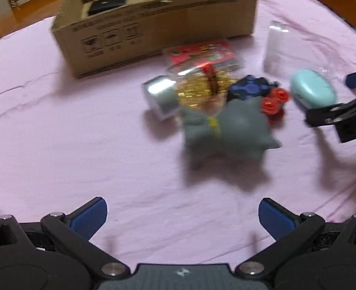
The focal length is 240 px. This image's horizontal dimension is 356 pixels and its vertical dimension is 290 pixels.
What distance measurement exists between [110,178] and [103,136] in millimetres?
45

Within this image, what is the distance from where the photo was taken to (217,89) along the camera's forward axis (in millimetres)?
207

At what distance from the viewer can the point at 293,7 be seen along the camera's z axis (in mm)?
346

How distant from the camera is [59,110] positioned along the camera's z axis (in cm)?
24.2

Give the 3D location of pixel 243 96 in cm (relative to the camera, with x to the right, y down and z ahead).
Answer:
(5.7, -4.3, 19.9)

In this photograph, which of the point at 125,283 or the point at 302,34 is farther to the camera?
the point at 302,34

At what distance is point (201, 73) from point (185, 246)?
14.3 cm

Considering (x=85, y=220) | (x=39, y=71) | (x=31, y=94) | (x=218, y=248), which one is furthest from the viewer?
(x=39, y=71)

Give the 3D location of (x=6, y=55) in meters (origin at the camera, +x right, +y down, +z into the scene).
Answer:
(-0.324, -0.166, 0.331)

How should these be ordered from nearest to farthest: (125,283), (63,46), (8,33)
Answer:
(125,283), (63,46), (8,33)

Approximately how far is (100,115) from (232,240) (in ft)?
0.568

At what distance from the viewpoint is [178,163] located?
0.655 ft

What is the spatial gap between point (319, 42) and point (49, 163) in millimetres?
380

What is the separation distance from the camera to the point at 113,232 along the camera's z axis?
170 mm

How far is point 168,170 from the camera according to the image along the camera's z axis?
19.7cm

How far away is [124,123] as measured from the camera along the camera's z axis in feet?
0.741

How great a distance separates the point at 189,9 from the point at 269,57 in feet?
0.352

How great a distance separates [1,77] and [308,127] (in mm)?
444

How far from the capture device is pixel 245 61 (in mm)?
266

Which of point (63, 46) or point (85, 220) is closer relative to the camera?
point (85, 220)

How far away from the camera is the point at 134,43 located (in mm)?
253

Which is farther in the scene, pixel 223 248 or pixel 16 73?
pixel 16 73

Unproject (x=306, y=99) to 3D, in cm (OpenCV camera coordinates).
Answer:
(13.0, -4.6, 21.1)
